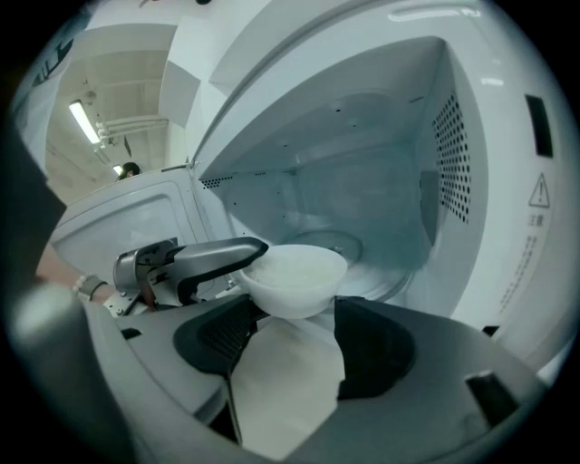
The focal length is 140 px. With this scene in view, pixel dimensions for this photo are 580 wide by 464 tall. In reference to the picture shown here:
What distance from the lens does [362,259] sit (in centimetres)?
19.5

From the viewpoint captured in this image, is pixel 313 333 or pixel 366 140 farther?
pixel 366 140

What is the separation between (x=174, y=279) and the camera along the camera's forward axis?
93 millimetres

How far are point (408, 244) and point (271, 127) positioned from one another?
25.9 centimetres

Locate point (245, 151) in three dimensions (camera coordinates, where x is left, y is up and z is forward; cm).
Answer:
(5.3, 9.0, 14.1)

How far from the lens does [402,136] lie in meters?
0.159

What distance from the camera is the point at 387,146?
0.200m

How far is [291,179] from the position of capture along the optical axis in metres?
0.356

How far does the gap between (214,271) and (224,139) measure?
117 millimetres

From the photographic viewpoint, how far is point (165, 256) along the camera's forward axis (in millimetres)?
97

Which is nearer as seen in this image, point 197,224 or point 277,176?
point 197,224

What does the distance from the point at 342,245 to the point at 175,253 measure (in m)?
0.250

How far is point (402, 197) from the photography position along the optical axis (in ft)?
0.714

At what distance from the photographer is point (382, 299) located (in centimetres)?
11.8

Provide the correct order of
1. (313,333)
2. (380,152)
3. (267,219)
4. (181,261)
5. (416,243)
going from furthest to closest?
(267,219), (380,152), (416,243), (313,333), (181,261)

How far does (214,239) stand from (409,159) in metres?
0.374

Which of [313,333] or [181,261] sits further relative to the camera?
[313,333]

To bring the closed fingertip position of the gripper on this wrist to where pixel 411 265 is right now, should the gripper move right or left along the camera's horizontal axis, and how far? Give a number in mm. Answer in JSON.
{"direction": "right", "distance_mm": 169}

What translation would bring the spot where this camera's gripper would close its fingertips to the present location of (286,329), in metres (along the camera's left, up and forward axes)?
(-0.001, -0.078, 0.052)

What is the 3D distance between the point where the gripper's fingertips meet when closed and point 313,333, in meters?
0.075

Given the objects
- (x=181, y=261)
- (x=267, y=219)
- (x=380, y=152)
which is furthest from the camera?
(x=267, y=219)

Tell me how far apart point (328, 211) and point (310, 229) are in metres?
0.067

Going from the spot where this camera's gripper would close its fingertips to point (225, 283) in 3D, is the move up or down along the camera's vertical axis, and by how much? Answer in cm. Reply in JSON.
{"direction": "down", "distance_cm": 4.9}

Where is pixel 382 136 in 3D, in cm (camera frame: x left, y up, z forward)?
(-15.1, 15.4, 17.4)

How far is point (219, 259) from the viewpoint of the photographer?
10.1 cm

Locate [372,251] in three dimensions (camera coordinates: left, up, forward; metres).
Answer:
(-0.135, -0.036, 0.208)
